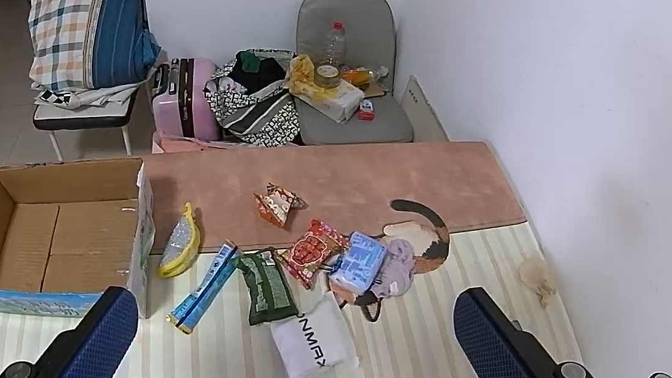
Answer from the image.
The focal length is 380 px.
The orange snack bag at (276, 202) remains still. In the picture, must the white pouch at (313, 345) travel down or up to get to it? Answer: Up.
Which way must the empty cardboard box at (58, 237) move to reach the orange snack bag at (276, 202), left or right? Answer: Right.
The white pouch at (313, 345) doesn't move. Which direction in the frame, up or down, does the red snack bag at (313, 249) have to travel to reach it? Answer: Down.
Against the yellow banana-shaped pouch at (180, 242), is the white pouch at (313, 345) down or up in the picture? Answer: Down.
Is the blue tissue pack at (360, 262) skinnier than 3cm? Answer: No.
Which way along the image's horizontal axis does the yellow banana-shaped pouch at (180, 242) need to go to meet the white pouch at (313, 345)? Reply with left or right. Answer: Right.
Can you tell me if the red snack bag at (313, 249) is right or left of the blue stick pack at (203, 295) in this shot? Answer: Right.
